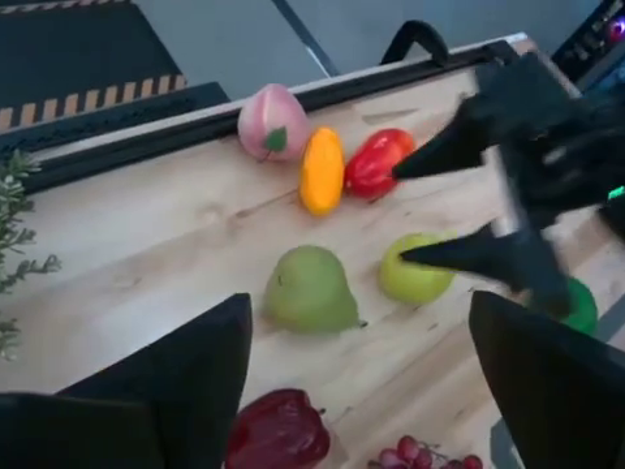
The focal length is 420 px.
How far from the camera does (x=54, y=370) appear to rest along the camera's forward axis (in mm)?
343

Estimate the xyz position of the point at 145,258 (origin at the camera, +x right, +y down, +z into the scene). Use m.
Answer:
(-0.160, 0.023, 0.407)

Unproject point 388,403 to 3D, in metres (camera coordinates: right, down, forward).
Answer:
(0.075, 0.166, 0.410)

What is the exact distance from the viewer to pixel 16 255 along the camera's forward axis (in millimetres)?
375

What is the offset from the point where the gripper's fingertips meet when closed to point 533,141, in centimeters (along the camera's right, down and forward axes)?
(10.3, -6.9, 11.0)

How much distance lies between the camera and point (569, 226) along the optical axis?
0.61 meters

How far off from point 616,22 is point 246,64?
1.95m

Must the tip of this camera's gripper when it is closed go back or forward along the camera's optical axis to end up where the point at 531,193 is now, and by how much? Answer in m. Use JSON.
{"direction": "forward", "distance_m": 0.144}

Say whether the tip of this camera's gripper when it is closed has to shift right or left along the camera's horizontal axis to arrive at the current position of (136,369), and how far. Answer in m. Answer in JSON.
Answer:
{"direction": "left", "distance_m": 0.041}

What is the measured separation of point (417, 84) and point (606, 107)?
45.3cm

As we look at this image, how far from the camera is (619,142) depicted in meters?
0.23

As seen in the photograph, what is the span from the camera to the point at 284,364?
39.9 centimetres

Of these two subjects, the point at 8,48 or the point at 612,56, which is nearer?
the point at 8,48

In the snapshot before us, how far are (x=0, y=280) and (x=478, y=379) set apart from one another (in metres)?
0.43

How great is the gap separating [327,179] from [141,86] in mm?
1395

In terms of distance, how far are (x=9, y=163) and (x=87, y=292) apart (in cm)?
13.8

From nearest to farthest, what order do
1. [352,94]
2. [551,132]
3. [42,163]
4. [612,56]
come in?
[551,132], [42,163], [352,94], [612,56]

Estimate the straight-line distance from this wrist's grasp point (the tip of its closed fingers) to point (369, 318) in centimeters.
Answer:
34.8

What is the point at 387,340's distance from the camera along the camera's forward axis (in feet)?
1.45

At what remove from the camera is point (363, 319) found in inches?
17.47

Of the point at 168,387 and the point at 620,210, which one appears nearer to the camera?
the point at 168,387

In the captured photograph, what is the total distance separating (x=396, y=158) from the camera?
49.3 cm

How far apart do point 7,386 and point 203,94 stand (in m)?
0.69

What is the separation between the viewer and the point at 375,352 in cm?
43.1

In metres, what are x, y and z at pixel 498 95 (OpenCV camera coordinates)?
(0.125, -0.093, 0.280)

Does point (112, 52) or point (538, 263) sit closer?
point (538, 263)

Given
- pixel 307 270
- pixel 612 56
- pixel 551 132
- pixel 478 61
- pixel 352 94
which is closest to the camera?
pixel 551 132
